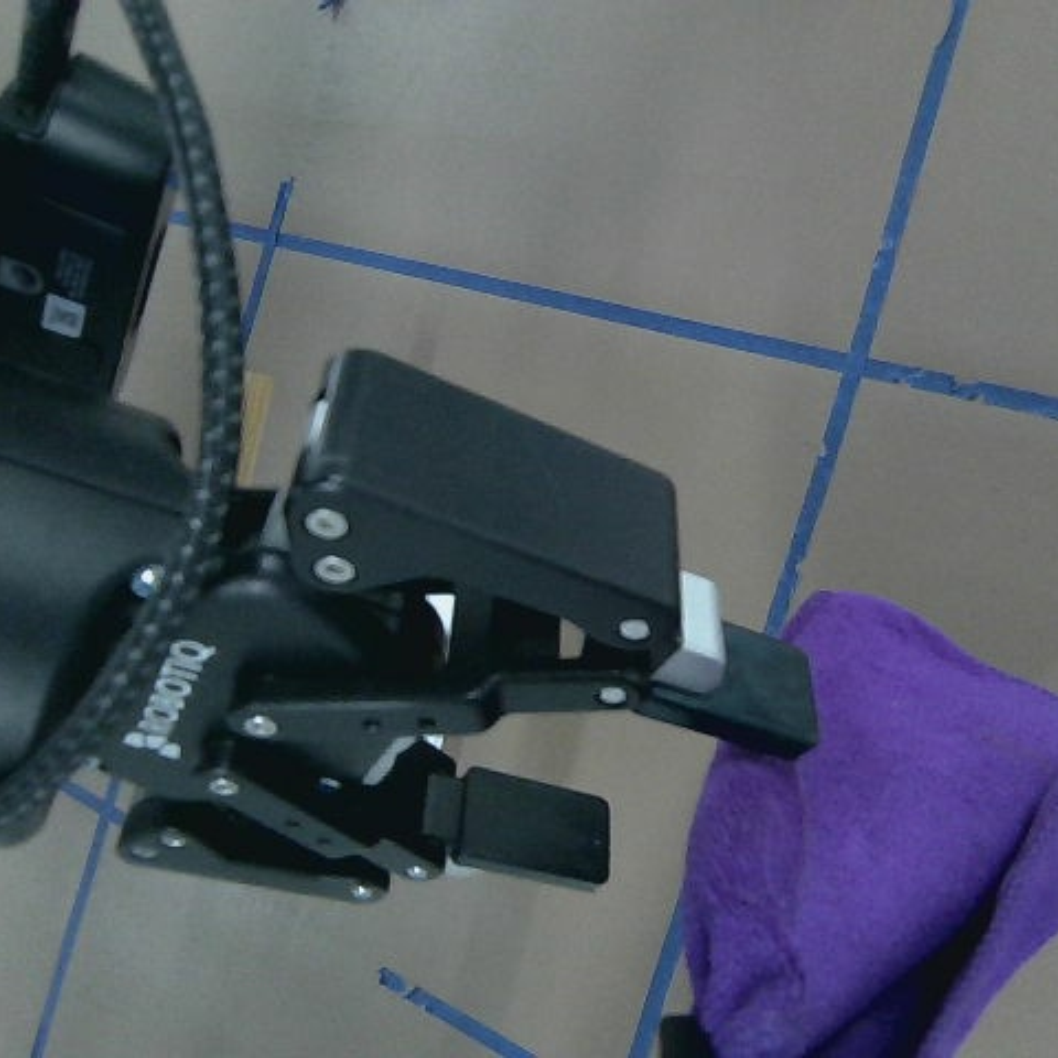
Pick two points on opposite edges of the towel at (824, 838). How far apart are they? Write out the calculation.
Real size ~ 8.0 cm
Edge pixels: (706, 782), (1042, 944)
Size in pixels = sqrt((1042 - 706)**2 + (944 - 782)**2) = 373 px
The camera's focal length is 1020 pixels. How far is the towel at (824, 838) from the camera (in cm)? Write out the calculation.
Distance from the camera = focal length * real size / size in pixels = 1020 * 8.0 / 373 = 21.9 cm
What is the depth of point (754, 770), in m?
0.224
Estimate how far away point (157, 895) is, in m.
0.659
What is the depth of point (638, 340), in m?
0.555
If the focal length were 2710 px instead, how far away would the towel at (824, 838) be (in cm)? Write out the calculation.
Distance from the camera = focal length * real size / size in pixels = 2710 * 8.0 / 373 = 58.1 cm
